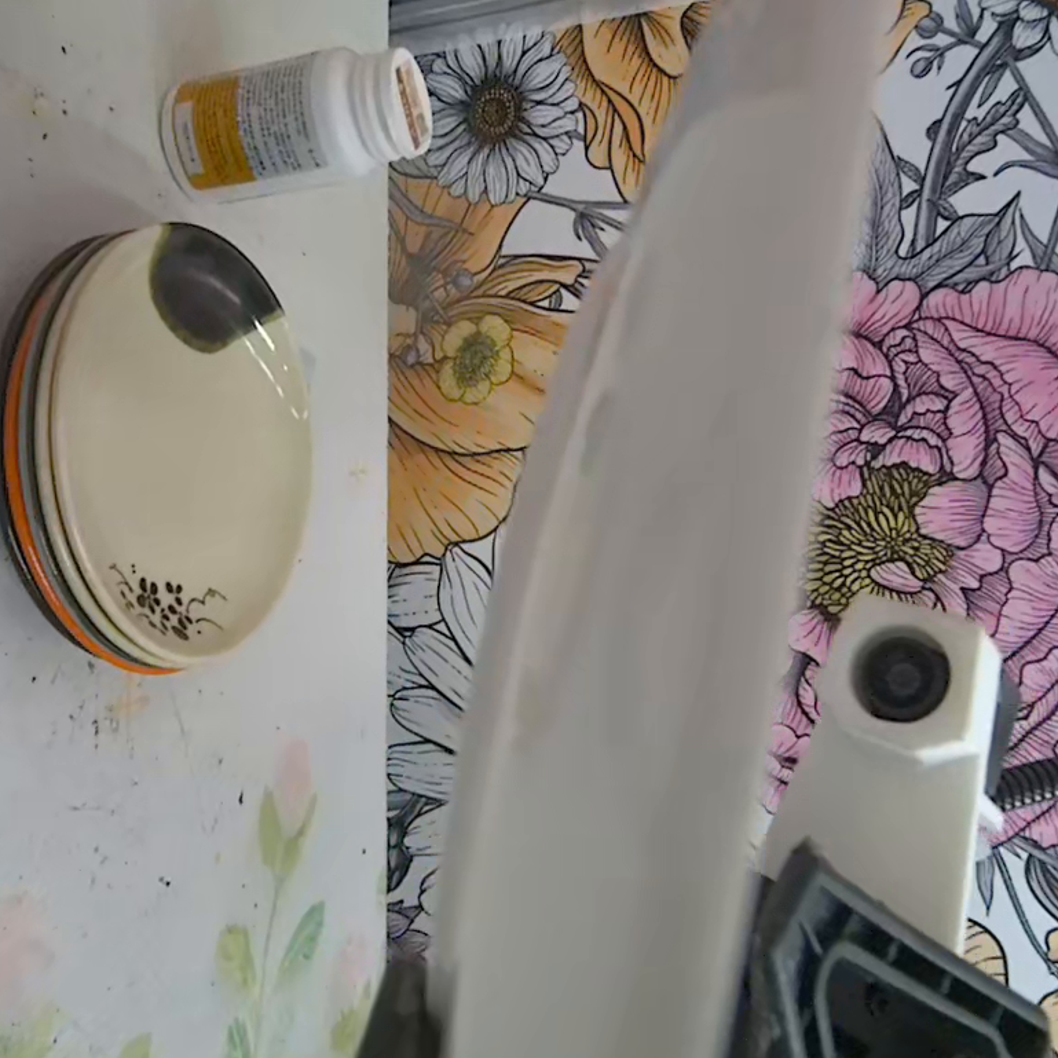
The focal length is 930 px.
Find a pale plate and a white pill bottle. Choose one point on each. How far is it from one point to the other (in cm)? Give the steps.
Pale plate: at (176, 391), depth: about 36.3 cm
White pill bottle: at (304, 121), depth: about 37.2 cm
Difference in the image plane: about 11.3 cm
Depth difference = 37.2 - 36.3 = 0.9 cm
Distance = sqrt(difference in the image plane^2 + depth difference^2) = sqrt(11.3^2 + 0.9^2) = 11.3 cm
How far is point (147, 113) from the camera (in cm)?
38.6
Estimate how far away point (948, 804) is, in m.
0.204
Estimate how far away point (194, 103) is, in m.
0.389
